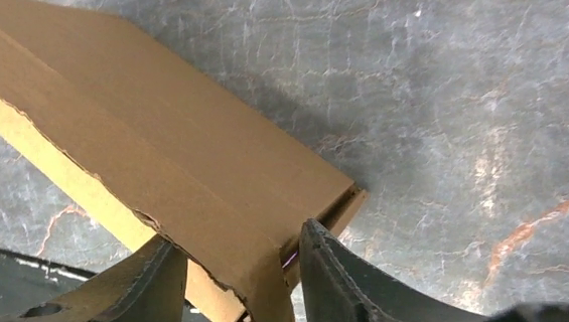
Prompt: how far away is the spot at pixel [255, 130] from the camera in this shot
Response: Approximately 9.4 inches.

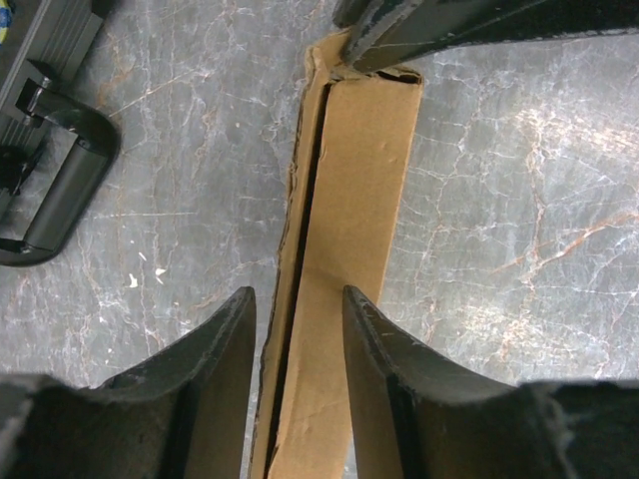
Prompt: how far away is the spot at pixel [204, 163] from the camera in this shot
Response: Approximately 11.5 inches.

